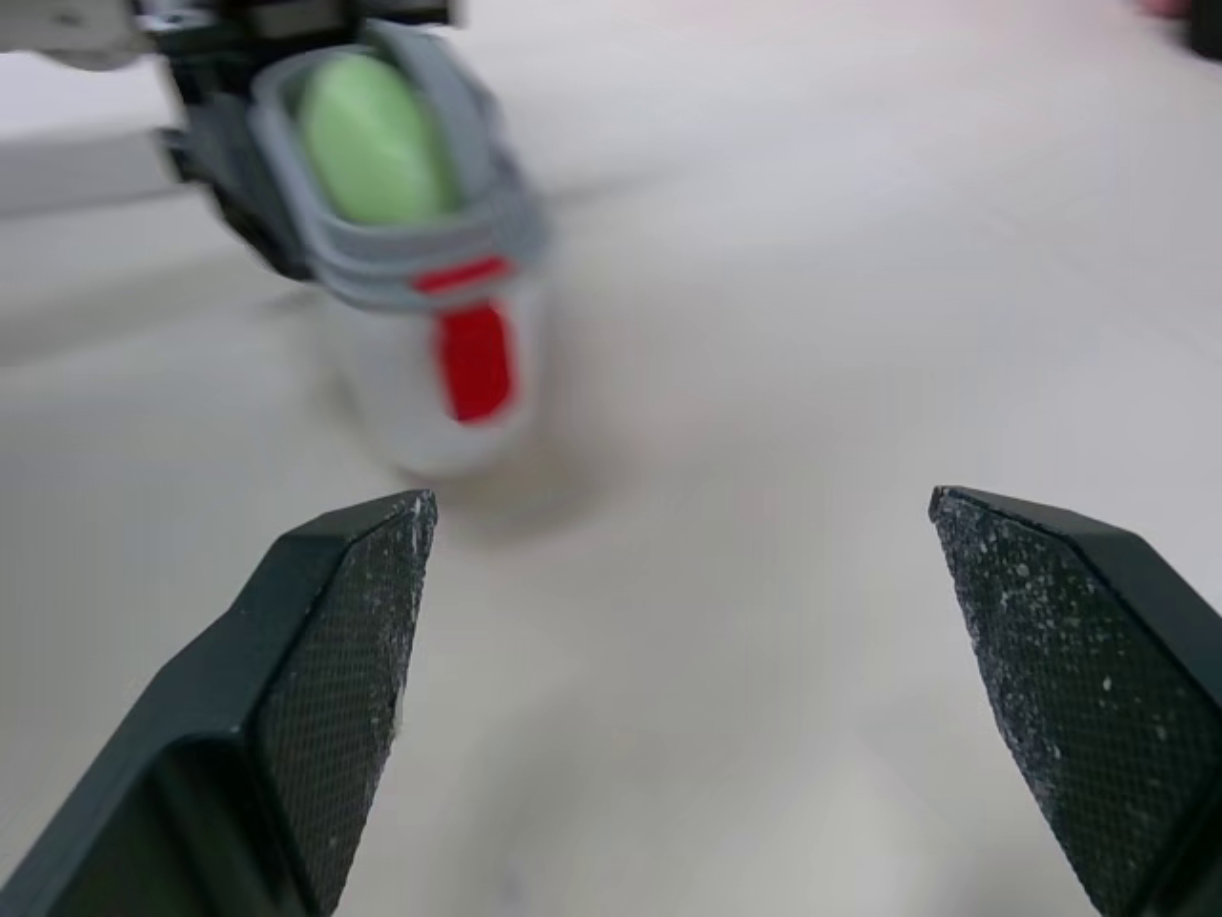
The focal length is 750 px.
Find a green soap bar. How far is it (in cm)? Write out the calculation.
Position in the image: (367, 128)
Edge pixels: (314, 165), (433, 117)
Apparent size = sqrt((433 - 314)^2 + (165 - 117)^2) = 128 px
True size ≈ 2.6 cm
Depth = focal length * true size / apparent size = 750 * 2.6 / 128 = 15.2 cm
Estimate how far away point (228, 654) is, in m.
0.061
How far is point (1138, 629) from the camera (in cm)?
6.4
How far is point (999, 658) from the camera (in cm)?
8.6
